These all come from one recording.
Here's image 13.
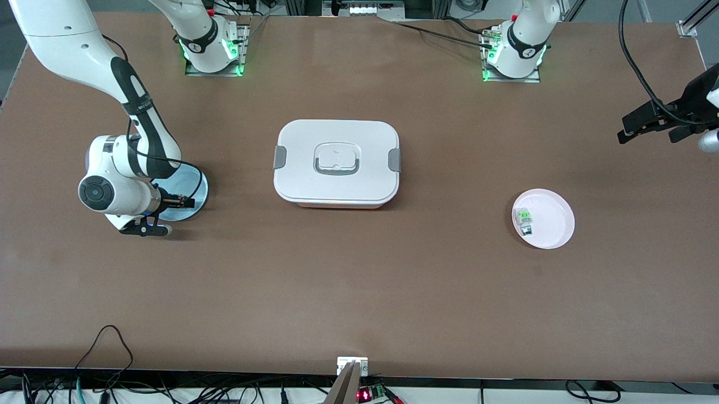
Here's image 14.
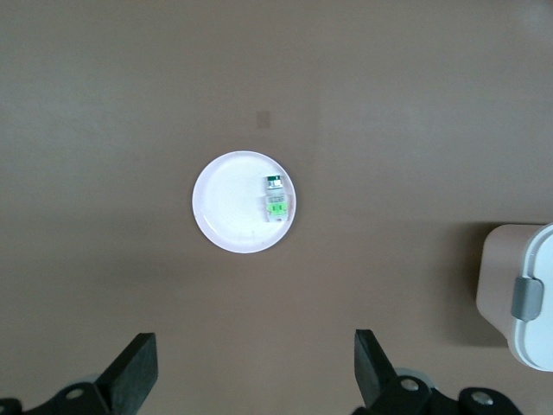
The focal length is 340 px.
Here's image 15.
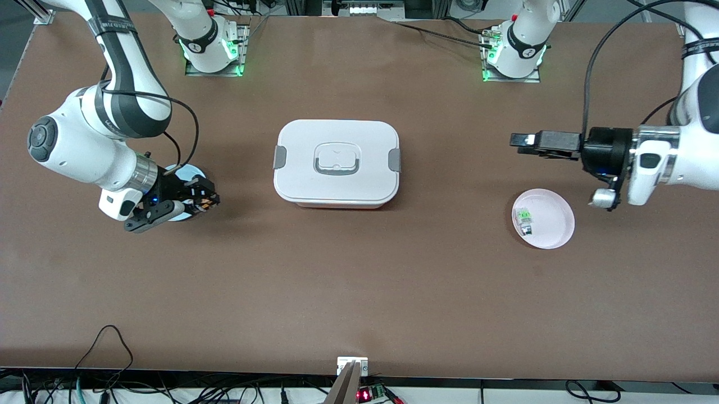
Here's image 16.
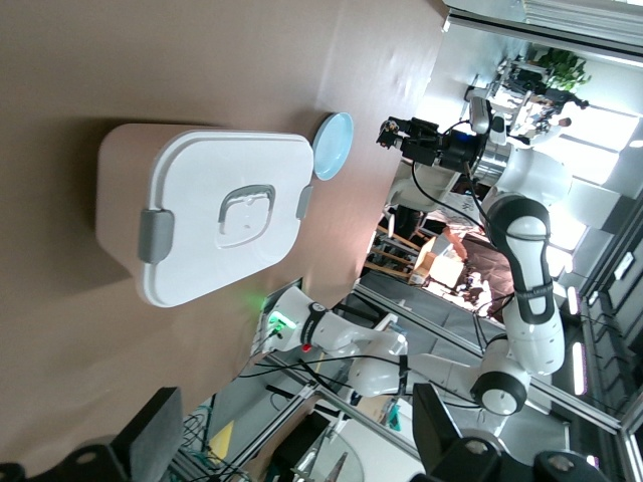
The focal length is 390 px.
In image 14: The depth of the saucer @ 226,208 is 24.1 in.
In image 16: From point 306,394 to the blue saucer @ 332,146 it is 54.3 in.
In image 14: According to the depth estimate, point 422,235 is 25.0 in from the camera.
